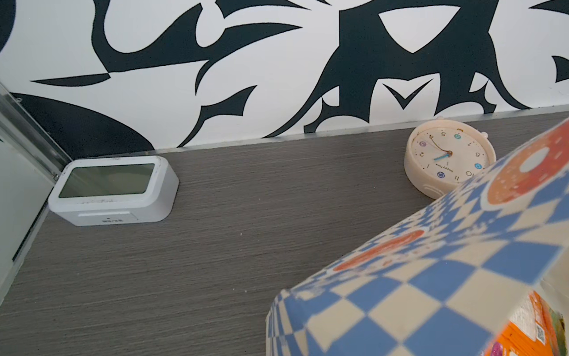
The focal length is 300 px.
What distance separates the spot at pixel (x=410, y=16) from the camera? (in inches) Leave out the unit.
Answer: 15.6
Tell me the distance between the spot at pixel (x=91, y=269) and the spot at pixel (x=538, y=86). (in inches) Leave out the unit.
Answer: 29.1
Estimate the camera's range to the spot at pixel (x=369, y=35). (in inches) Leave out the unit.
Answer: 16.4
